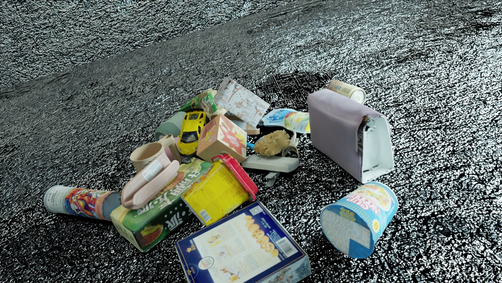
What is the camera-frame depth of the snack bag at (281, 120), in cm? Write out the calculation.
Edge pixels: (261, 118), (310, 127)
Physical size across the line of sight ~ 13.8 cm
Size in pixels = sqrt((310 - 261)**2 + (127 - 118)**2) = 50 px
Focal length ~ 360 px
Depth = focal length * physical size / size in pixels = 360 * 13.8 / 50 = 99.4 cm
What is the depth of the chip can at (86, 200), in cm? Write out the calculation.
Edge pixels: (44, 196), (120, 205)
Physical size across the line of sight ~ 18.8 cm
Size in pixels = sqrt((120 - 44)**2 + (205 - 196)**2) = 77 px
Depth = focal length * physical size / size in pixels = 360 * 18.8 / 77 = 87.9 cm
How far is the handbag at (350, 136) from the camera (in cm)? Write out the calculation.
Edge pixels: (307, 98), (394, 166)
Physical size across the line of sight ~ 23.6 cm
Size in pixels = sqrt((394 - 307)**2 + (166 - 98)**2) = 110 px
Depth = focal length * physical size / size in pixels = 360 * 23.6 / 110 = 77.2 cm
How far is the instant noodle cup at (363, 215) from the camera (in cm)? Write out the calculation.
Edge pixels: (380, 182), (339, 251)
Physical size across the line of sight ~ 13.2 cm
Size in pixels = sqrt((380 - 339)**2 + (251 - 182)**2) = 80 px
Depth = focal length * physical size / size in pixels = 360 * 13.2 / 80 = 59.4 cm
